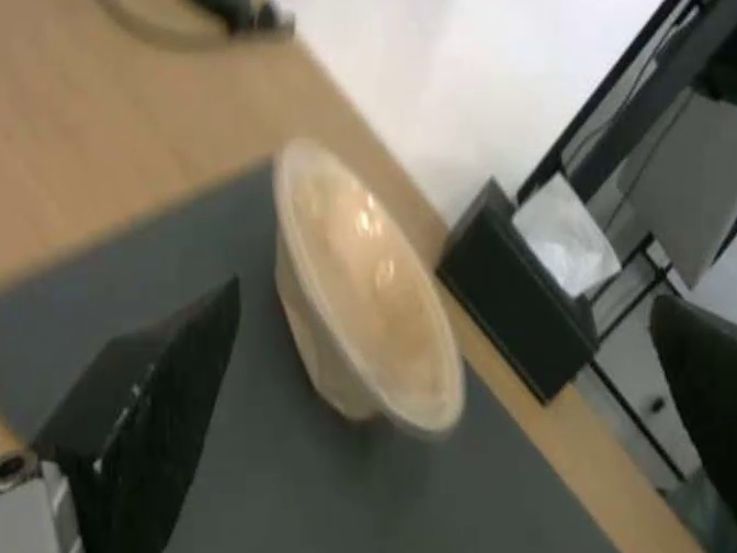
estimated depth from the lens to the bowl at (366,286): 17.9 in.
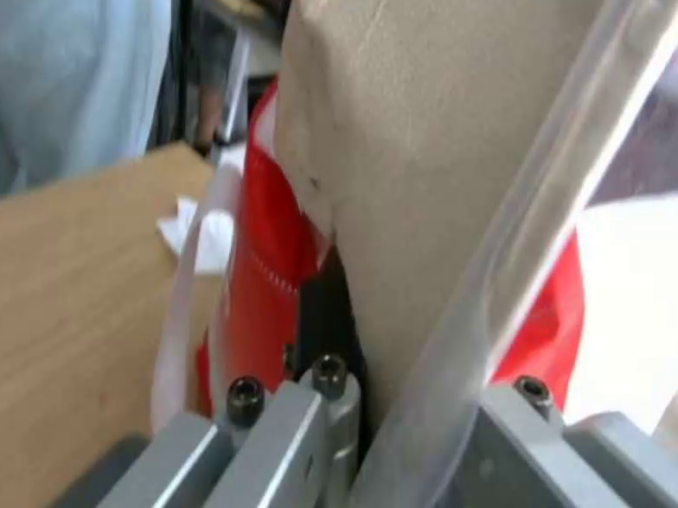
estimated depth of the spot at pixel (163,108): 34.1 in.
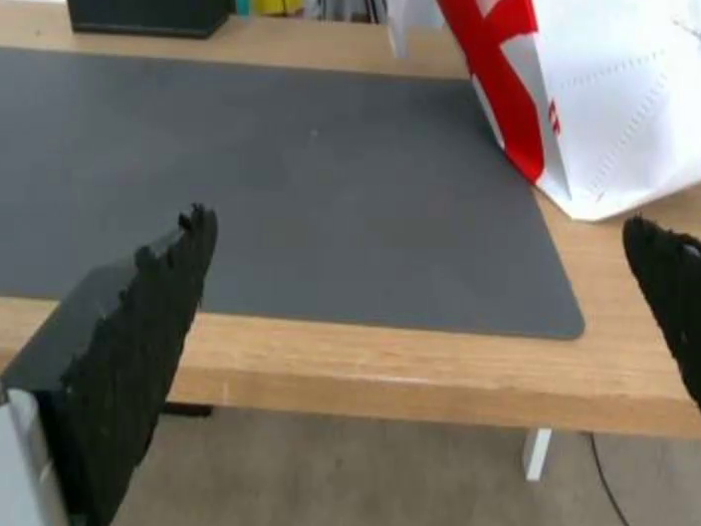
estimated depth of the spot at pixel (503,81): 14.7 in.
